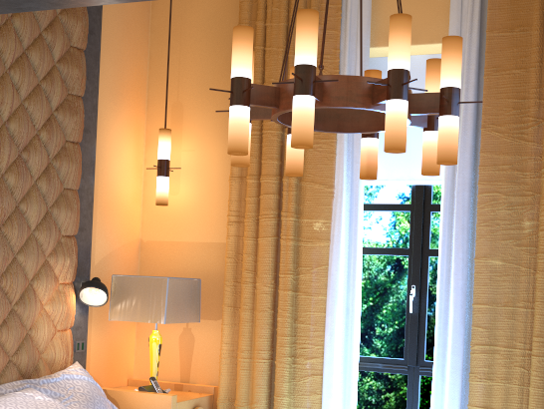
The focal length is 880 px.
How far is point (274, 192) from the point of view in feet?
19.3

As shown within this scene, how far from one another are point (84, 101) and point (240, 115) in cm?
228

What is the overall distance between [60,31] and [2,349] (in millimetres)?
1931

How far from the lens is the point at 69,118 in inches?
216

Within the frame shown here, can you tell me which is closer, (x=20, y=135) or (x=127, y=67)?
(x=20, y=135)

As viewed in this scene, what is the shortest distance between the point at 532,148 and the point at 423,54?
43.4 inches

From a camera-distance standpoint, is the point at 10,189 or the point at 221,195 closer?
the point at 10,189

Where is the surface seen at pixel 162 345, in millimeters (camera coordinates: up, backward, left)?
(-1015, -6301, 786)

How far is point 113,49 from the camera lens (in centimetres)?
614

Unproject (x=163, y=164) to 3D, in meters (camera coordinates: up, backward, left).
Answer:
(0.28, -6.18, 0.75)

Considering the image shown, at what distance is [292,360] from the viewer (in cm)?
577

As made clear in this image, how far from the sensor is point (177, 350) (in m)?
6.25

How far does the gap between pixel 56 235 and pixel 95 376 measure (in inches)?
44.0

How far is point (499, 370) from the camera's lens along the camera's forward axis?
528 centimetres

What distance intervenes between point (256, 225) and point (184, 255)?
2.25 ft

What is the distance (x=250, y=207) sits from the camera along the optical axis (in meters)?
5.91

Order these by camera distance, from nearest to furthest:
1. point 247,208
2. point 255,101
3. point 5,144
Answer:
point 255,101, point 5,144, point 247,208

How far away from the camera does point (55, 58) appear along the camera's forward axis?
5.41 metres

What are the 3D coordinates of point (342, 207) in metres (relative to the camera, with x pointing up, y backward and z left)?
(-0.02, -5.74, -0.45)

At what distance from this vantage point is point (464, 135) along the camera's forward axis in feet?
18.0

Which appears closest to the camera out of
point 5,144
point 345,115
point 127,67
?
point 345,115

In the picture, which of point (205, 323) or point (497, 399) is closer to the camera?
point (497, 399)

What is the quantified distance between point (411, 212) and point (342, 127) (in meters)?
1.89
